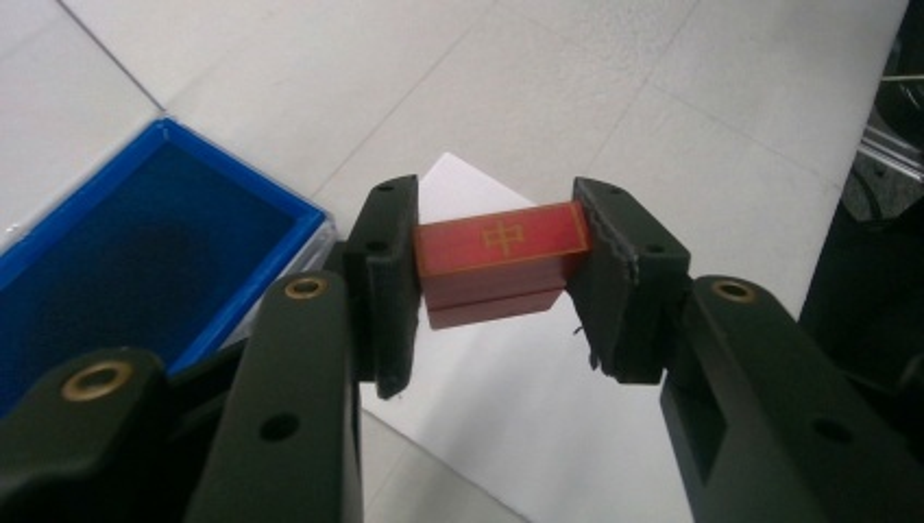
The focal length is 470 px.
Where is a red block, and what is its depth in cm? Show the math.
Position in the image: (497, 260)
Edge pixels: (422, 278), (587, 250)
Apparent size = sqrt((587 - 422)^2 + (278 - 250)^2) = 167 px
Real size: about 3.4 cm
Distance = focal length * real size / apparent size = 470 * 3.4 / 167 = 9.6 cm
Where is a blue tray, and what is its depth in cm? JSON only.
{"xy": [142, 269], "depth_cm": 16.9}
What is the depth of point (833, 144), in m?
0.238
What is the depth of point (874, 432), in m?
0.052
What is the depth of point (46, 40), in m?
0.222
